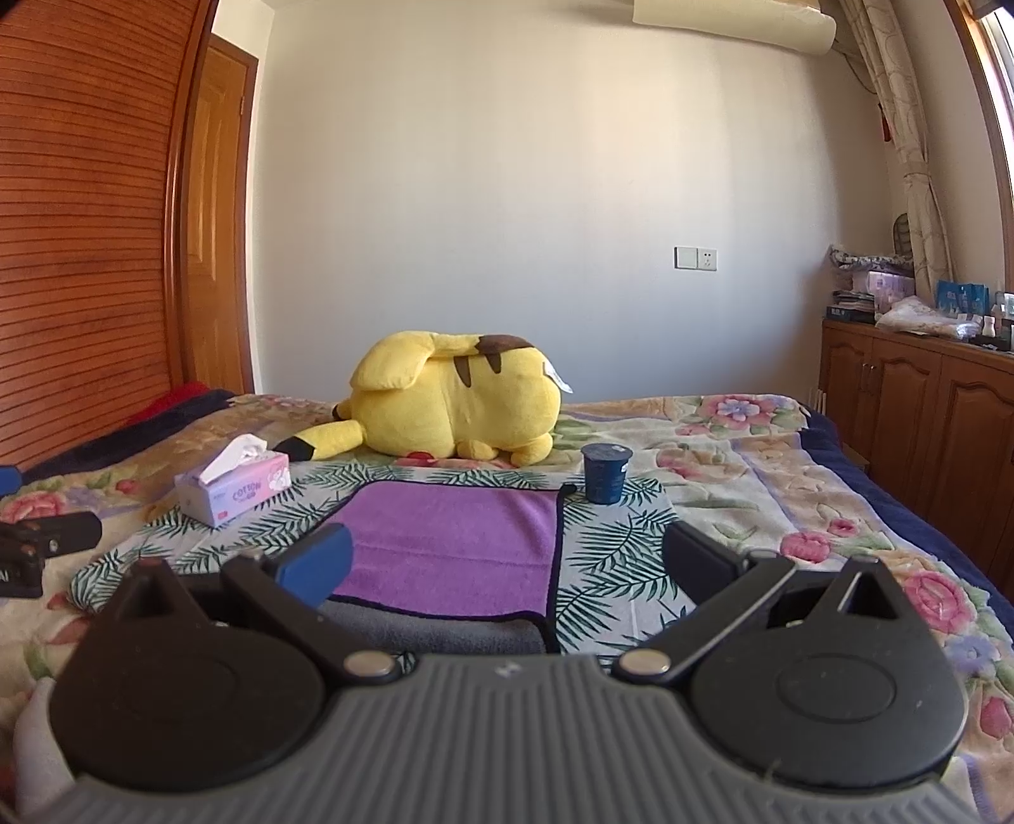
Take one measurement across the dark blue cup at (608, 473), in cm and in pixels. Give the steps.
Physical span ≈ 5.2 cm
Endpoints: (584, 473), (625, 473)
Span in pixels = 625 − 584 = 41 px
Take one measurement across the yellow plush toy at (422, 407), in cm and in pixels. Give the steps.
Physical span ≈ 20.9 cm
Endpoints: (421, 451), (424, 332)
Span in pixels = √((424 − 421)² + (451 − 332)²) = 119 px
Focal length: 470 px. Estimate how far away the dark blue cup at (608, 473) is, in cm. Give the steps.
Distance from the camera = focal length × physical span / span in pixels = 470 × 5.2 / 41 = 59.6 cm
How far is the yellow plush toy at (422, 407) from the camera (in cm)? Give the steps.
Distance from the camera = focal length × physical span / span in pixels = 470 × 20.9 / 119 = 82.5 cm
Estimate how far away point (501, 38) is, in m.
1.44
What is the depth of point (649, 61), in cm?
139.4
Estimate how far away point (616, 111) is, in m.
1.48
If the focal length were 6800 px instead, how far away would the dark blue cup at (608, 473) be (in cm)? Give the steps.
Distance from the camera = focal length × physical span / span in pixels = 6800 × 5.2 / 41 = 862.4 cm
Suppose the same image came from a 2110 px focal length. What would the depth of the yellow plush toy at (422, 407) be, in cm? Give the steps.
Distance from the camera = focal length × physical span / span in pixels = 2110 × 20.9 / 119 = 370.6 cm
